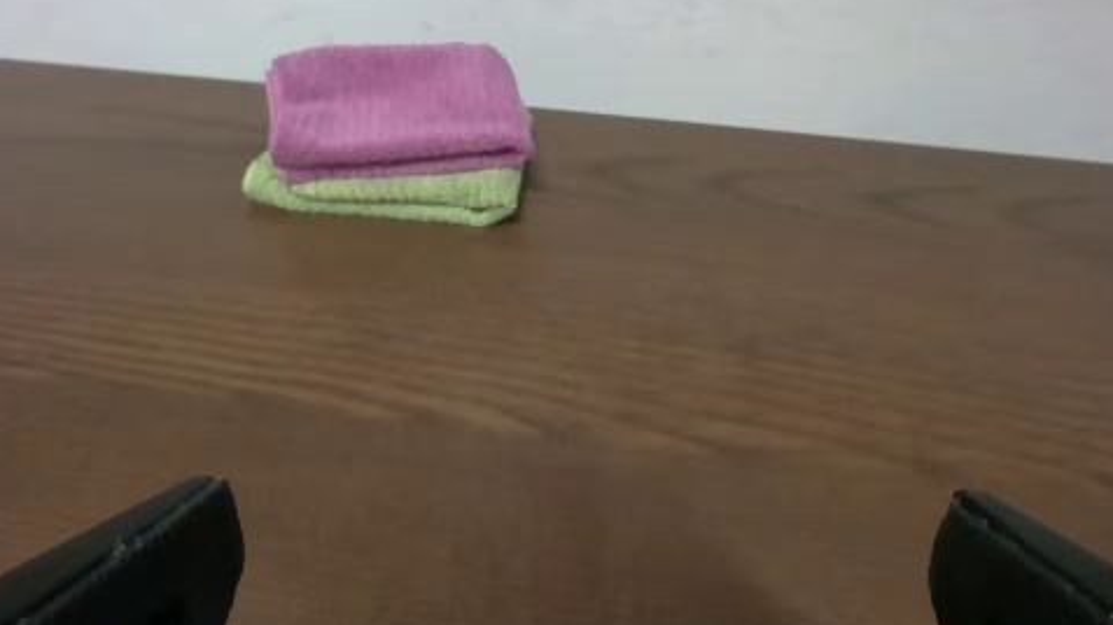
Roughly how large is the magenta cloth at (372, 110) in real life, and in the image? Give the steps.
Physical size ~ 15.1 cm
Endpoints: (272, 117), (521, 100)
Size in the image = sqrt((521 - 272)**2 + (117 - 100)**2) = 250 px
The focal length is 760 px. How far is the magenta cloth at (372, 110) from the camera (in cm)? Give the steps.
Depth = focal length * physical size / size in the image = 760 * 15.1 / 250 = 45.9 cm
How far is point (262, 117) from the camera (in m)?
0.579
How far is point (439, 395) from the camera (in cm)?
34.2
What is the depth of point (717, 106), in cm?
64.2
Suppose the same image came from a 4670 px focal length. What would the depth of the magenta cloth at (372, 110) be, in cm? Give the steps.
Depth = focal length * physical size / size in the image = 4670 * 15.1 / 250 = 282.1 cm
